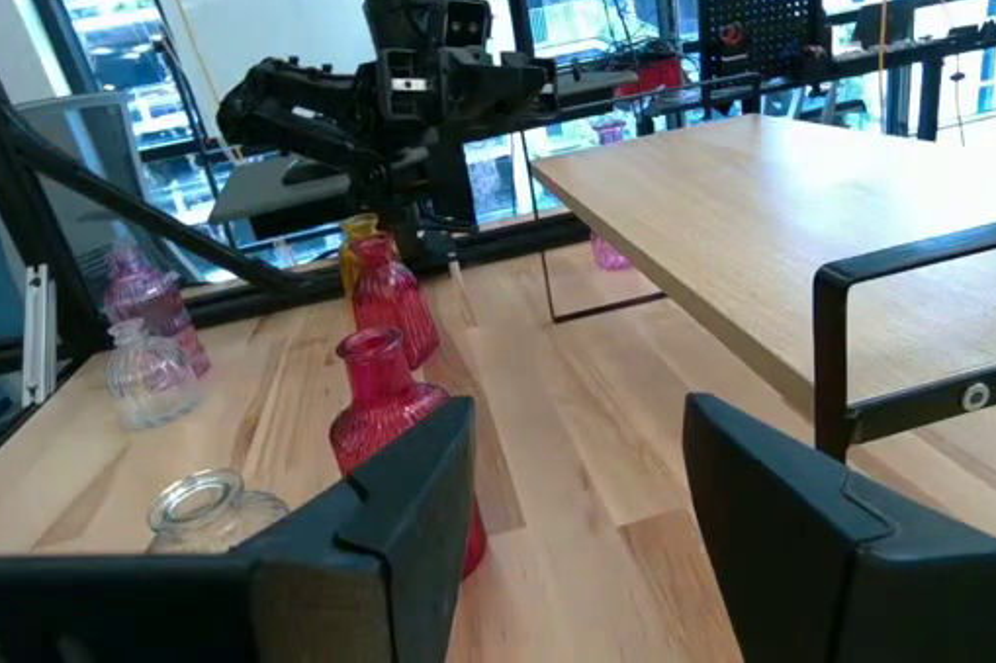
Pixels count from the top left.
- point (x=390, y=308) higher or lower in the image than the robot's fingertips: higher
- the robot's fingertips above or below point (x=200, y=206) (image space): below
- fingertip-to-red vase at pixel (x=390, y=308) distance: 430 millimetres
